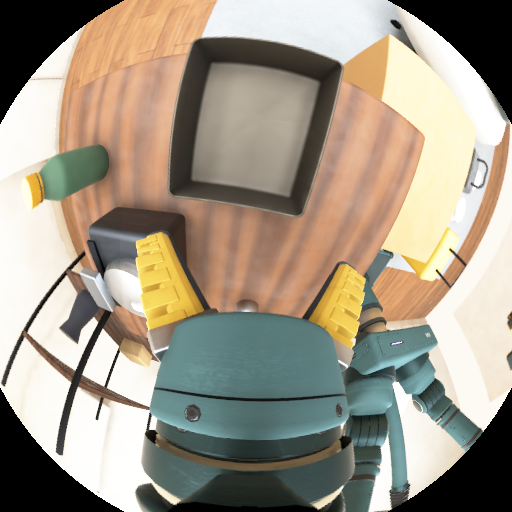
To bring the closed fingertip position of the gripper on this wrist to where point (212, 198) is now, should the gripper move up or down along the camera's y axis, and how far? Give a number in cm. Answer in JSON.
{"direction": "up", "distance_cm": 5.8}

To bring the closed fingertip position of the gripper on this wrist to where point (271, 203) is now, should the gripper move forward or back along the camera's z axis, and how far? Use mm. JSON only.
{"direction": "forward", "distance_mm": 49}

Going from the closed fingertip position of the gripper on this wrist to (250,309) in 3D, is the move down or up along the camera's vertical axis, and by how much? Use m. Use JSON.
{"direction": "down", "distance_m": 0.090}

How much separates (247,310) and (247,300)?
21 millimetres

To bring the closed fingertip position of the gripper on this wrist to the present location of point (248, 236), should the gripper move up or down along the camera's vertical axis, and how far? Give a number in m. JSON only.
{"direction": "up", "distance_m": 0.032}

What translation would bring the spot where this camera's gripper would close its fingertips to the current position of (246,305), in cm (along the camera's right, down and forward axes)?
(-1.6, 8.3, 18.4)

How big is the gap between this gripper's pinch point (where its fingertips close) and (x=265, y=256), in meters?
0.139

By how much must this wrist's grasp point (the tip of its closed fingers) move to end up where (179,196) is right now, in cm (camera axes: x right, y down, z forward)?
(-6.9, -6.0, 2.5)

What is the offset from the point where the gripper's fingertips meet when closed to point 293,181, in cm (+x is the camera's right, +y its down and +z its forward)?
(4.5, -9.3, 6.9)

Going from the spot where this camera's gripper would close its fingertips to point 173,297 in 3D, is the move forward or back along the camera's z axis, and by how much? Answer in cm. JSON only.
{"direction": "back", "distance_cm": 5.6}

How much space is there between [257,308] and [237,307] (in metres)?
0.037

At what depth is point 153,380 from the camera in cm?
97.5

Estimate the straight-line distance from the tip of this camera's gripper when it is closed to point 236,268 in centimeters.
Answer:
15.6

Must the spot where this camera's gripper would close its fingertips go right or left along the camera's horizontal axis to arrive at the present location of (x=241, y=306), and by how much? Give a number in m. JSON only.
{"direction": "left", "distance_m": 0.025}

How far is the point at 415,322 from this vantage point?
193.9 cm

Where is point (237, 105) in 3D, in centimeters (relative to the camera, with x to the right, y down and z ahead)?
(-2.0, -16.1, 13.6)

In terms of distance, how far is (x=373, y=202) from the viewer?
19.8 cm

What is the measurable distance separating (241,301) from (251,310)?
0.087 feet

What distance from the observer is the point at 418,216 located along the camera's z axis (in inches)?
15.57

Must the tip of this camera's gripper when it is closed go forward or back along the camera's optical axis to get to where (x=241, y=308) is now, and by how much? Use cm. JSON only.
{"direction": "forward", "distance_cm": 18.2}
